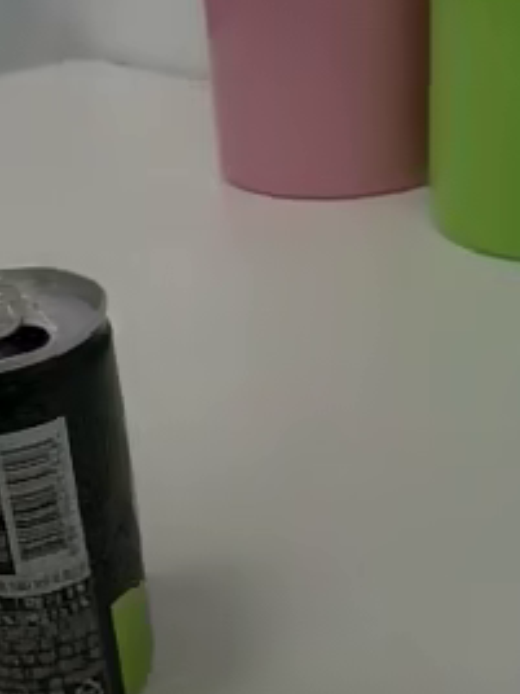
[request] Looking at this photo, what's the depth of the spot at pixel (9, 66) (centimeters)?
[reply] 119.8 cm
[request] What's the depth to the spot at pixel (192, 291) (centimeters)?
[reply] 48.5 cm
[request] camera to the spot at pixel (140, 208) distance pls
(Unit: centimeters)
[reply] 60.5 cm
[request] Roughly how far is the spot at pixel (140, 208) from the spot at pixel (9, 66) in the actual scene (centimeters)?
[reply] 68.0 cm
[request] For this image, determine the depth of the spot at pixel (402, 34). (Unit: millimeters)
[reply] 559 mm
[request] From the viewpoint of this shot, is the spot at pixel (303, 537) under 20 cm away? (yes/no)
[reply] No
